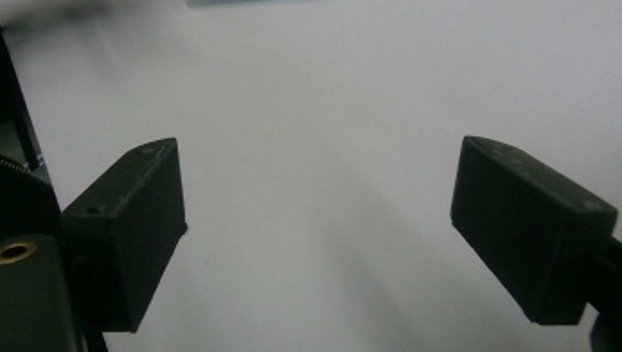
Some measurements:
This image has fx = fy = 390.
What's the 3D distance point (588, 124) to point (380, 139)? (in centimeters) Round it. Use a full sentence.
Measured in 3D, the distance from point (588, 124) to point (380, 139) is 9 centimeters.
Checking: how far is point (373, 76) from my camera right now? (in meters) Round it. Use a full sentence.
Point (373, 76) is at a depth of 0.23 meters.
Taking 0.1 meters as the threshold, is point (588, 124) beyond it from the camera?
yes
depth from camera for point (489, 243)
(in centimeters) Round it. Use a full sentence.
The range from the camera to point (489, 243) is 9 centimeters.
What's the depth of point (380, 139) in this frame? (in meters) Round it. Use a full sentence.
Seen from the camera, point (380, 139) lies at a depth of 0.21 meters.
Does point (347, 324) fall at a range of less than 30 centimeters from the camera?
yes
